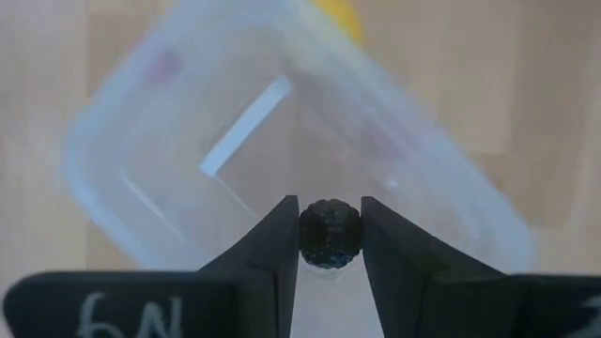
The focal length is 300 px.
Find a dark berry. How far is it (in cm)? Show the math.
Pixel: (331, 236)
Edges: (331, 200), (331, 268)
Apparent size = 268 - 200 = 68 px
Real size ≈ 2.2 cm
Depth = focal length × real size / apparent size = 300 × 2.2 / 68 = 9.7 cm
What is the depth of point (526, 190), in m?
0.199
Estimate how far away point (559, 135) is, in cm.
19.5
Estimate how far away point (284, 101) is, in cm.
19.7
